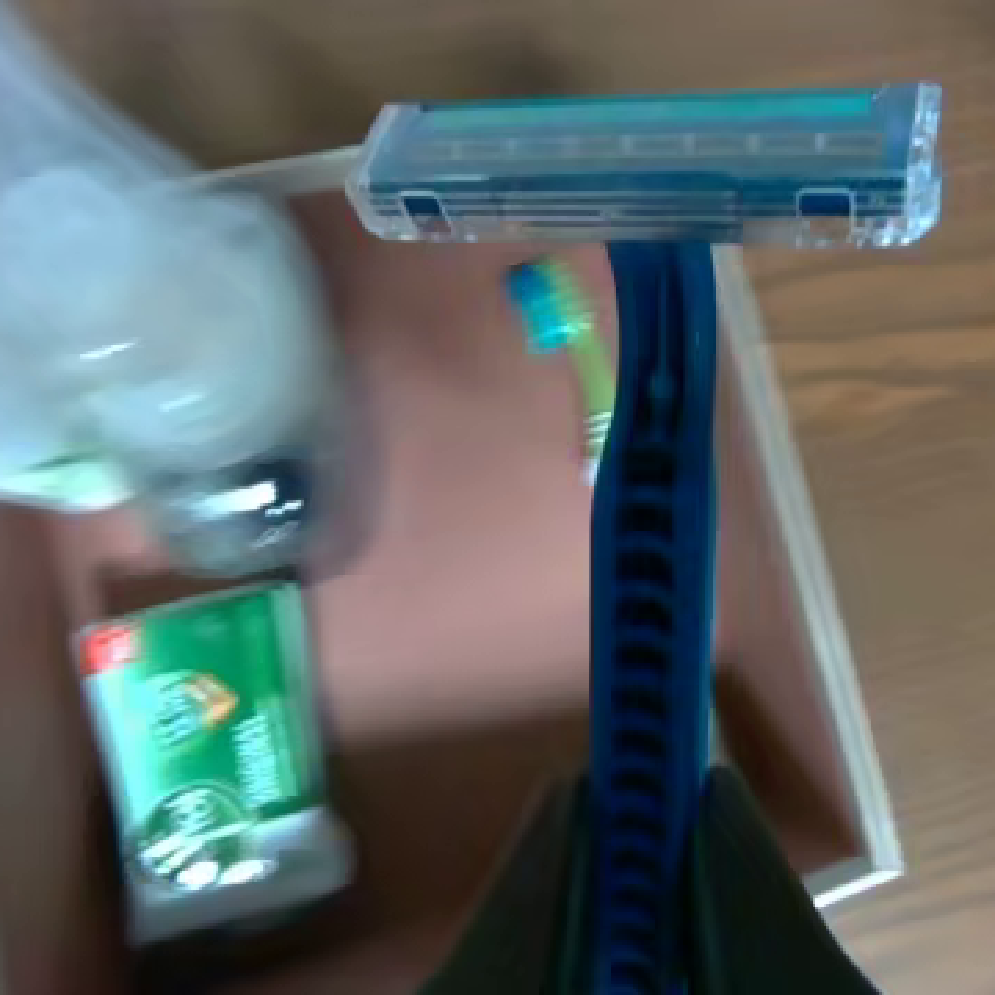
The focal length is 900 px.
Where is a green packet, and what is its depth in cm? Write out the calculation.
Pixel: (211, 747)
Opposite edges: (183, 600), (245, 928)
Size in pixels = sqrt((245 - 183)^2 + (928 - 600)^2) = 334 px
Real size ≈ 9.0 cm
Depth = focal length * real size / size in pixels = 900 * 9.0 / 334 = 24.3 cm
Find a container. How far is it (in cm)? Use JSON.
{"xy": [811, 650], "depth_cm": 21.4}
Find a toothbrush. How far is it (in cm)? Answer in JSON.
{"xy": [551, 310], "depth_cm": 28.7}
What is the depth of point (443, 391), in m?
0.289
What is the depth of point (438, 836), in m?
0.273
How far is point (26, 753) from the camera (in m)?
0.211
